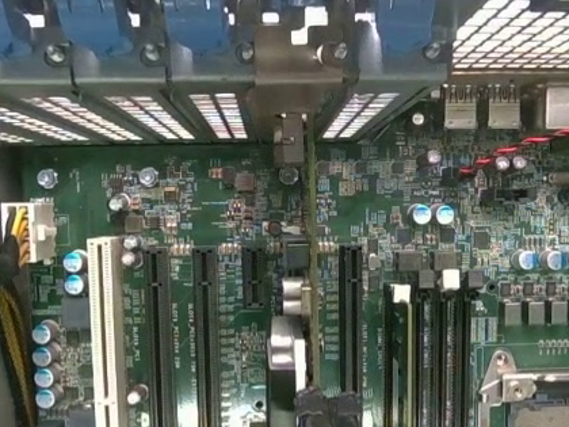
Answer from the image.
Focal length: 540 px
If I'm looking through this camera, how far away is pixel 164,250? Roughly 8.7 in
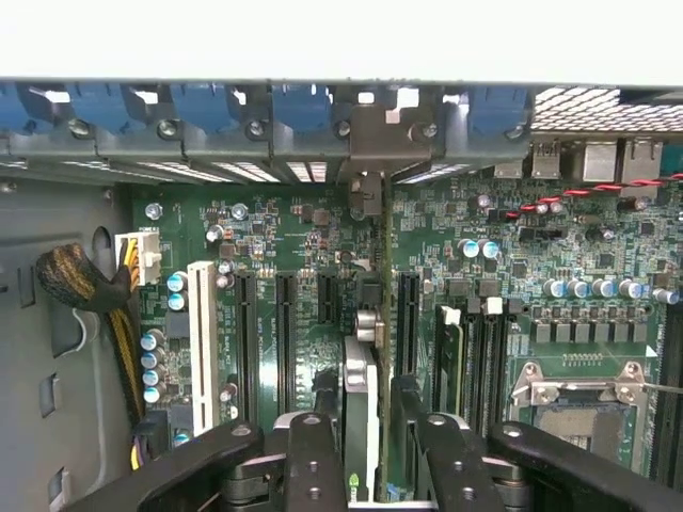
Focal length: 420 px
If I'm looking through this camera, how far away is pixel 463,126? Roughly 3.9 in
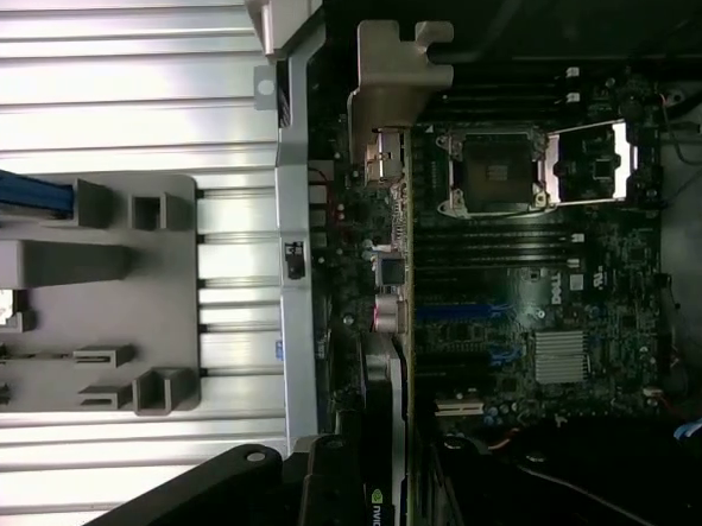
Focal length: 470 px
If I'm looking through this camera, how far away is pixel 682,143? Roughly 16.1 in
